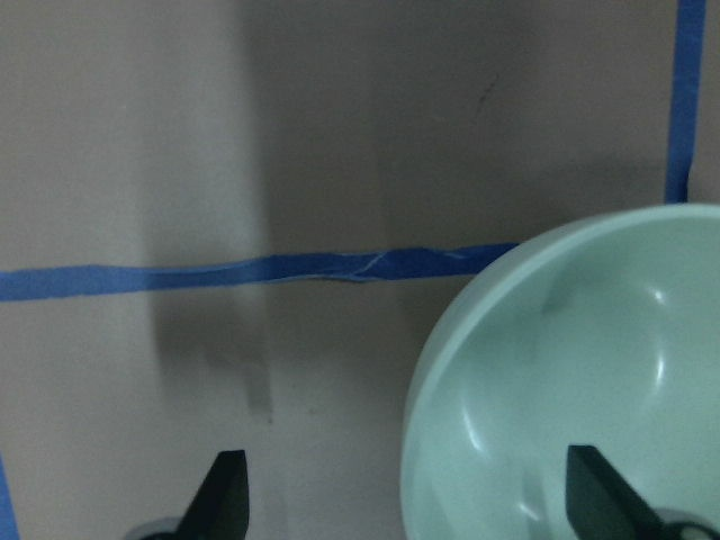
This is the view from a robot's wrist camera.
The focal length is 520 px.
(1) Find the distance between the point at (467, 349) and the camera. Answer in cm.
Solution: Estimated at 16.9 centimeters.
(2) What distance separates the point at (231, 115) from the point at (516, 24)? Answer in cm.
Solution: About 9.3 centimeters, straight-line.
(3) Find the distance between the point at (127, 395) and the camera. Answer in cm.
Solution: It's roughly 17.4 centimeters from the lens.
